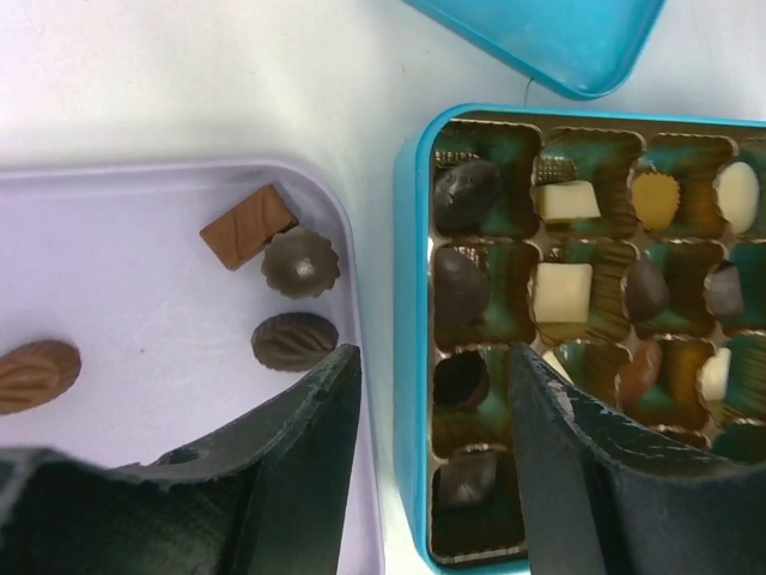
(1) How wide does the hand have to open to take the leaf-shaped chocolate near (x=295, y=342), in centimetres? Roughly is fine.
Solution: Best guess: 4 centimetres.
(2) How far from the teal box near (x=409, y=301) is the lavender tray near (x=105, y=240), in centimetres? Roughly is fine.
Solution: 13 centimetres
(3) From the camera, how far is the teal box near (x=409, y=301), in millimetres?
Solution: Estimated at 196 millimetres.
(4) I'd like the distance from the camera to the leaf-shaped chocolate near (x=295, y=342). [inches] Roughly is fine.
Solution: That's 9 inches.
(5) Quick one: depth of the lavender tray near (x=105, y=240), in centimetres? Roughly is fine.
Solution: Depth: 21 centimetres.
